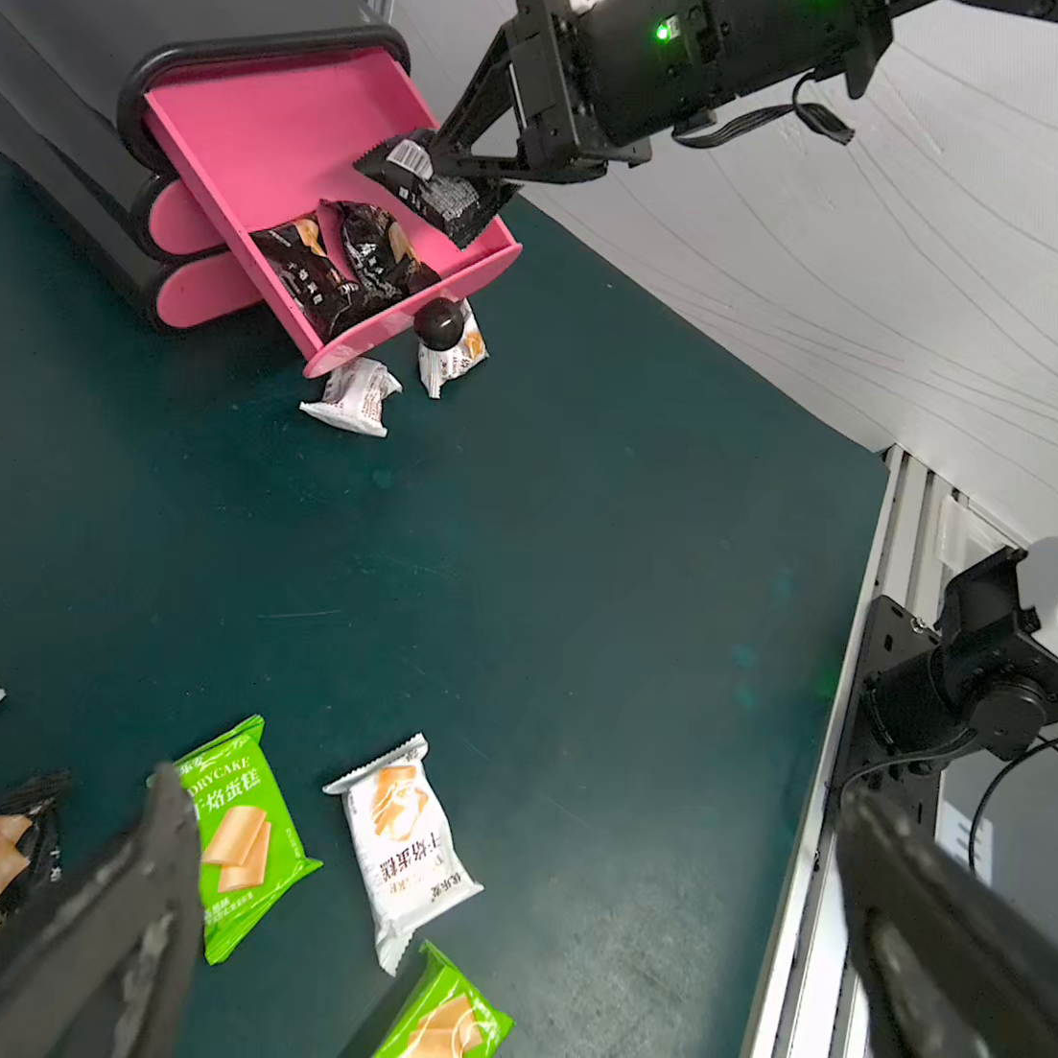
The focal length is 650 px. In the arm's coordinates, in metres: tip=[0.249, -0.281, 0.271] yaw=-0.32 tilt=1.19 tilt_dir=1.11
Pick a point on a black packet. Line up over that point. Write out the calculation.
Black packet: pixel (458, 204)
Where the gripper would land: (327, 967)
Offset right in the image ≈ -0.007 m (measured in the arm's xy plane; from this camera angle, the point appears right of the landing spot)
Offset up in the image ≈ 0.301 m
Image right, in the arm's axes = (cos(yaw), sin(yaw)) = (cos(-0.32), sin(-0.32)) = (0.949, -0.315)
Image up, in the arm's axes = (-sin(yaw), cos(yaw)) = (0.315, 0.949)
Move = offset right × image right + offset up × image up = -0.007 × (0.949, -0.315) + 0.301 × (0.315, 0.949) = (0.088, 0.288) m
Goal = tip + move = (0.249, -0.281) + (0.088, 0.288) = (0.337, 0.007) m
Length of the move = √(0.088² + 0.288²) = 0.301 m
Lined up already (within 0.02 m)? 0.301 ≥ 0.02, so no
